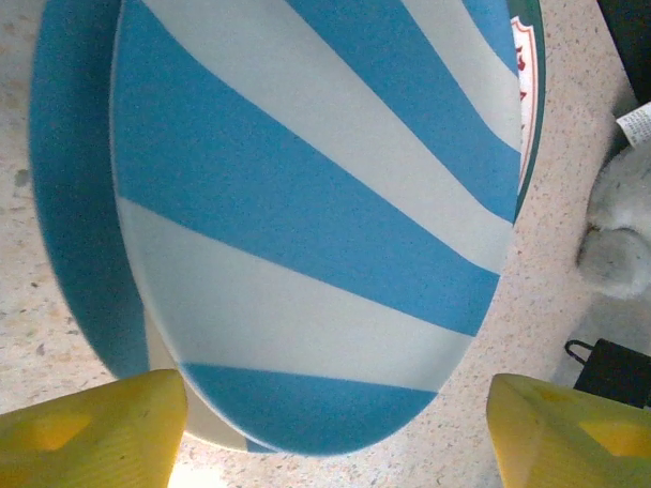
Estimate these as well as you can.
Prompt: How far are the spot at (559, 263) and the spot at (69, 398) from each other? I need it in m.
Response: About 0.354 m

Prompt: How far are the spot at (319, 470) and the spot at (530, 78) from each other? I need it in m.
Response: About 0.236 m

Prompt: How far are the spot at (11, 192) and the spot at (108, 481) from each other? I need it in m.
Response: About 0.097 m

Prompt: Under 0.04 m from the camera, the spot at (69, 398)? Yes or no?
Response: No

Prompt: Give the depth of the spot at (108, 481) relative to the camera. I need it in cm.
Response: About 6.5 cm

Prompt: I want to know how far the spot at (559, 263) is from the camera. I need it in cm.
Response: About 33.8 cm

